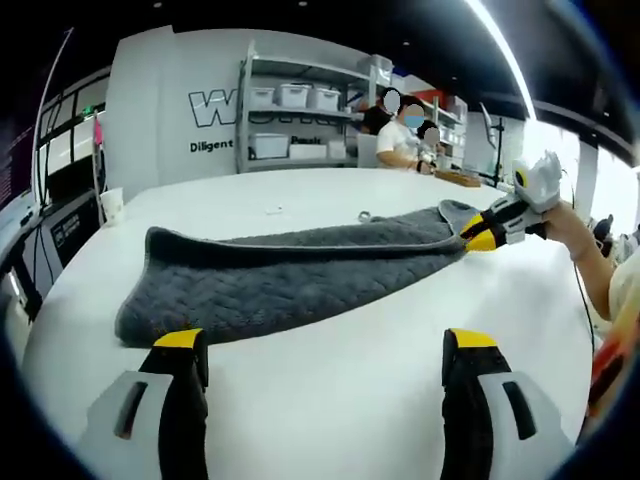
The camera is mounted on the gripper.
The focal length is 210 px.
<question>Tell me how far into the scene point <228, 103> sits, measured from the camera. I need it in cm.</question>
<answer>It's about 195 cm away.</answer>
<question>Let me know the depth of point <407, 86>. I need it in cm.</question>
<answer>Looks like 316 cm.</answer>
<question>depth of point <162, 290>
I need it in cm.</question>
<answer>Maybe 17 cm.</answer>
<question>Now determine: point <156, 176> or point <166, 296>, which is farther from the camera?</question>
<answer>That's point <156, 176>.</answer>
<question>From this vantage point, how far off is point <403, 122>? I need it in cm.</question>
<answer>Around 143 cm.</answer>
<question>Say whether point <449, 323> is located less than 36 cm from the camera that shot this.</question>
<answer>yes</answer>
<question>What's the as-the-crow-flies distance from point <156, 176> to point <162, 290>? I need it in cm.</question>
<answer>Best guess: 246 cm.</answer>
